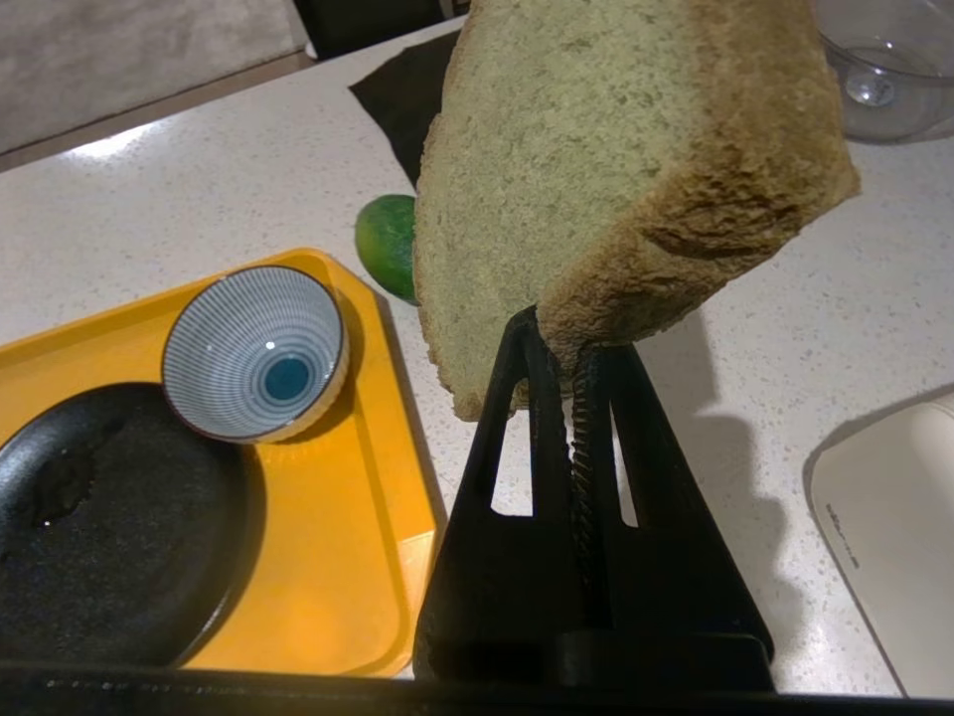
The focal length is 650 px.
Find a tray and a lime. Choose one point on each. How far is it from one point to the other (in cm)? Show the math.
Tray: at (323, 615), depth ≈ 37.5 cm
Lime: at (385, 220), depth ≈ 41.1 cm
Difference across the image ≈ 24.0 cm
Depth difference = 41.1 - 37.5 = 3.6 cm
Total distance = √(difference across the image² + depth difference²) = √(24.0² + 3.6²) = 24.3 cm
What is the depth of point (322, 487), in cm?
40.5
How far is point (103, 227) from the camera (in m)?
0.515
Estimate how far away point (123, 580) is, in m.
0.393
